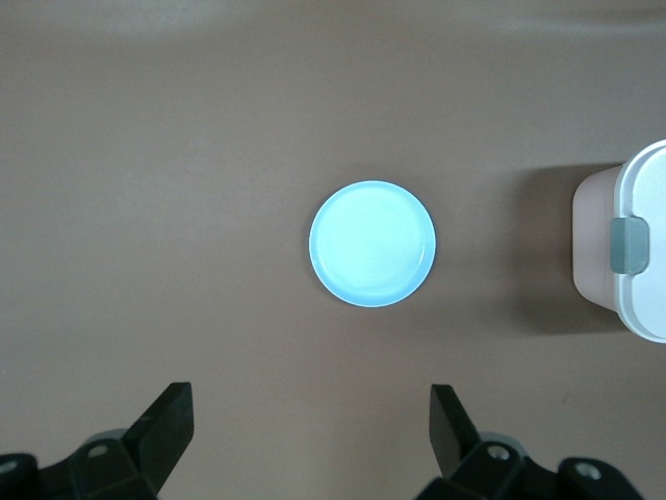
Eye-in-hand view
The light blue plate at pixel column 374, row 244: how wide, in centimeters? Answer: Approximately 18.8 cm.
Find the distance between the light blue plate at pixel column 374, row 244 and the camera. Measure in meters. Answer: Approximately 0.606 m.
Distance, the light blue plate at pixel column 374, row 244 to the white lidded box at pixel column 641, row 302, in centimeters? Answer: Approximately 33.8 cm.
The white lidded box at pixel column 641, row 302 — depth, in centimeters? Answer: Approximately 46.6 cm.
